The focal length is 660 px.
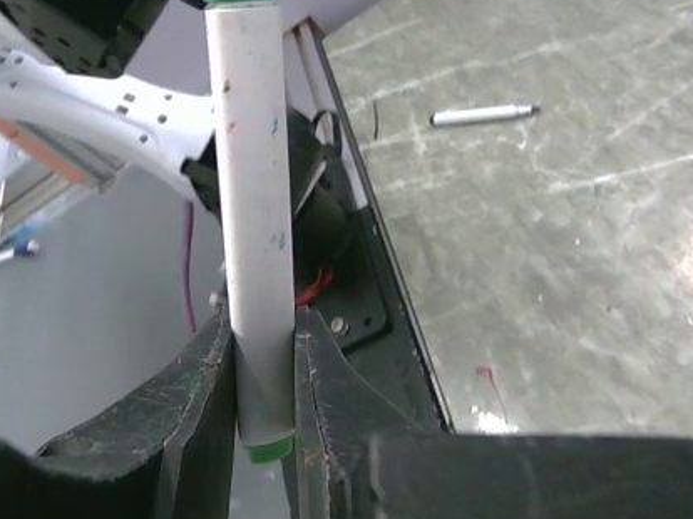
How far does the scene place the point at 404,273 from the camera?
1.618ft

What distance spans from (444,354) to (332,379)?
1.175 feet

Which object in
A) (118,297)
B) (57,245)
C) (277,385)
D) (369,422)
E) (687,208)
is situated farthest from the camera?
(57,245)

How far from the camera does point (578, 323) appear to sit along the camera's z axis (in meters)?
0.412

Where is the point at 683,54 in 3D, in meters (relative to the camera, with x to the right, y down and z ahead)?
(0.229, -0.140, 0.462)

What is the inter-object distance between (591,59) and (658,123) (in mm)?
82

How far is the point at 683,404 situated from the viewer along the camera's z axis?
0.364 meters

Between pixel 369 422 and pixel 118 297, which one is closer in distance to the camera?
pixel 369 422

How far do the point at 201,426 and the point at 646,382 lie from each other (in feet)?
1.146

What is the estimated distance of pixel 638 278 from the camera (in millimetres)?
407

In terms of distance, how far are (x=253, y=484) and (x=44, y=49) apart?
319mm

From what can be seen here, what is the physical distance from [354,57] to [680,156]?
32.3 cm

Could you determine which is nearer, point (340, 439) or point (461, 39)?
point (340, 439)

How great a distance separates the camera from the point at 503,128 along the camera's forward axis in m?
0.510

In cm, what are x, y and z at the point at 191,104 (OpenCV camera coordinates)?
(-10.3, -10.3, 42.7)

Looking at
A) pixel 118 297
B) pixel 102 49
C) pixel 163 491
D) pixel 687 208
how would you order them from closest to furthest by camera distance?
1. pixel 163 491
2. pixel 102 49
3. pixel 687 208
4. pixel 118 297

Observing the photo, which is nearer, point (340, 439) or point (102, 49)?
point (340, 439)

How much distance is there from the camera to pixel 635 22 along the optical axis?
49.4 cm

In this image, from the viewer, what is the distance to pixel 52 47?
0.935 feet

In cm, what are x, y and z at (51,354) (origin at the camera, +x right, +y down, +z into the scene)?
(-31.0, 9.9, 66.9)

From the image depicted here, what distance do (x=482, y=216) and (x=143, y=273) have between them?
35.0cm

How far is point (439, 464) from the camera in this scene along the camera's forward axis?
0.034 m

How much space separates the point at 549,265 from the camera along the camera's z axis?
1.439ft
